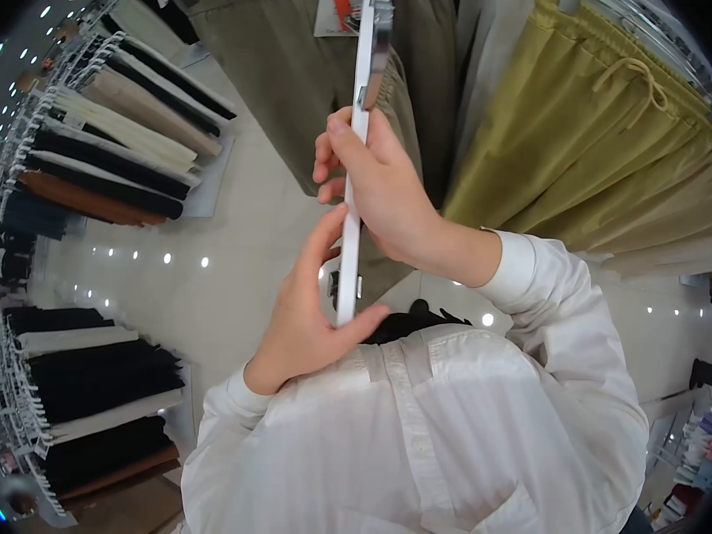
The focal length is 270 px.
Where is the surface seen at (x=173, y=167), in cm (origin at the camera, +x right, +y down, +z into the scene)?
(-94.9, -53.4, 113.1)

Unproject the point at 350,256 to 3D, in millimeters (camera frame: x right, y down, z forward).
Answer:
(-4, -7, 192)

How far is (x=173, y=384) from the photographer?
1427 mm

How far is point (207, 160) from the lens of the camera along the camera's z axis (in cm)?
150.2

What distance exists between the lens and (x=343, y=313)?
19.7 cm

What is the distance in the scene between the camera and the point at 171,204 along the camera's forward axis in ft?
3.91

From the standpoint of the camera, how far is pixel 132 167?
939 millimetres

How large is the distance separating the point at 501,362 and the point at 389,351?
114 millimetres

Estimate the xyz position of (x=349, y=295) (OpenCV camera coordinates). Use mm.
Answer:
(-5, 20, 195)

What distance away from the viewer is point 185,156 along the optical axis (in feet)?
4.03

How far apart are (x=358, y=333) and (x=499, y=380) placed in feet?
0.40

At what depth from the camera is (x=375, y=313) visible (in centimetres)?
19.7

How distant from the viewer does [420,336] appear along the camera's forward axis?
0.26 m

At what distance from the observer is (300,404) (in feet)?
0.69
